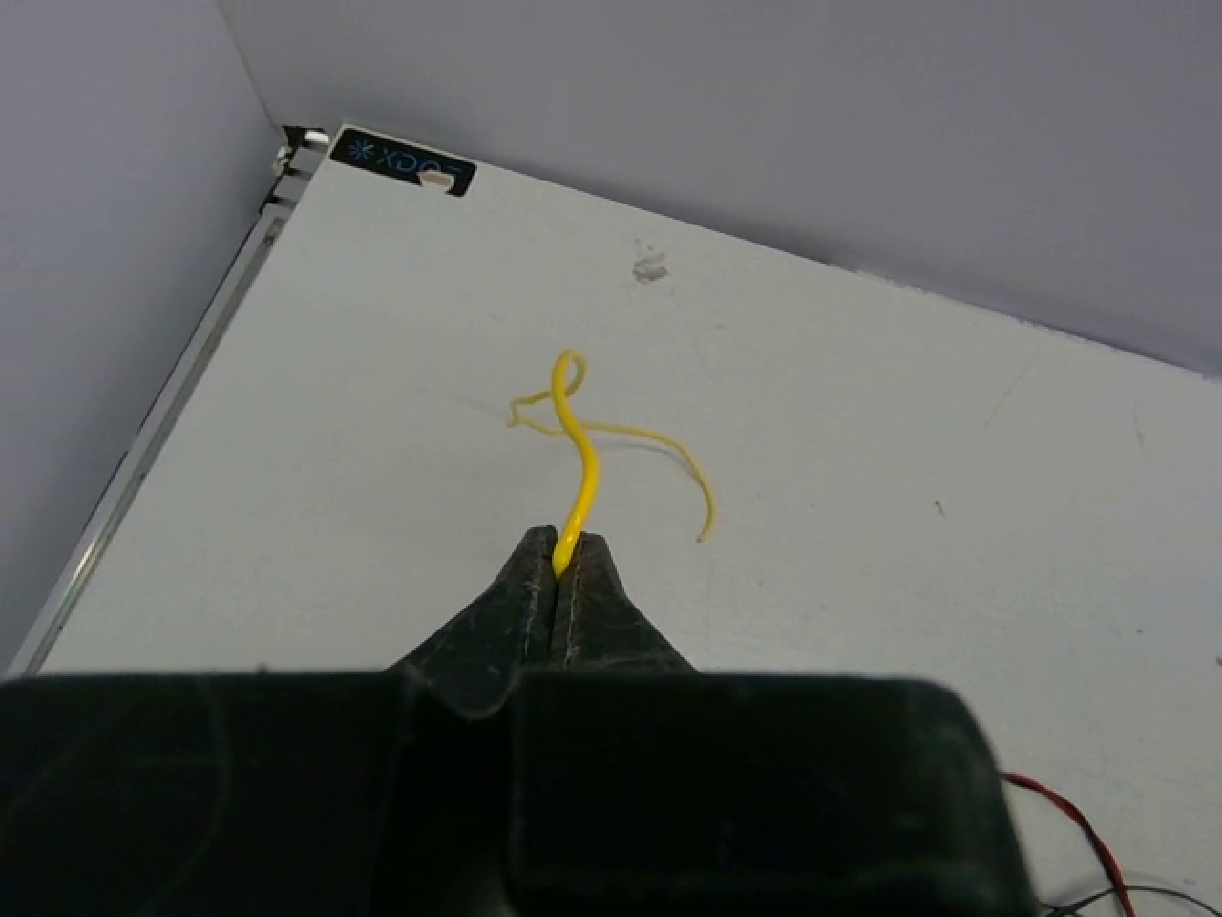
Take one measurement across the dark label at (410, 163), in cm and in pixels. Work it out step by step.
Real span ≈ 11.1 cm
Edges: (336, 143), (470, 181)
Span in pixels = √((470 - 336)² + (181 - 143)²) = 139 px
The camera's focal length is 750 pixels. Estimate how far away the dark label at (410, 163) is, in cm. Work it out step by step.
Depth = focal length · real span / span in pixels = 750 · 11.1 / 139 = 59.9 cm
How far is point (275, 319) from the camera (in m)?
0.526
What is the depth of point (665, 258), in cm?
57.0
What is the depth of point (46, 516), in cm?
47.5
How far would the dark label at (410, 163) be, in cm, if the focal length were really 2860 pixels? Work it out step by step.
Depth = focal length · real span / span in pixels = 2860 · 11.1 / 139 = 228.4 cm
